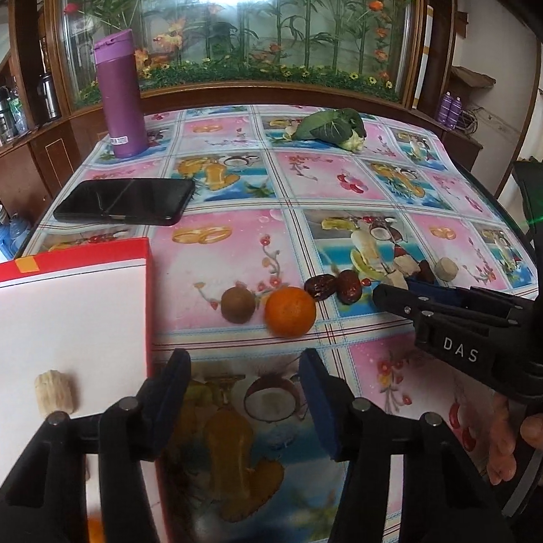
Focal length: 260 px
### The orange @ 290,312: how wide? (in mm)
32

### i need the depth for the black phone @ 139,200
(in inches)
9.6

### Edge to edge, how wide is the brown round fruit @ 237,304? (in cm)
2.2

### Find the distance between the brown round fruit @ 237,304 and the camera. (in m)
0.160

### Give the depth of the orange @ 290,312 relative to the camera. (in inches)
5.9

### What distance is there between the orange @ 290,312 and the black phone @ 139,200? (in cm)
19.7

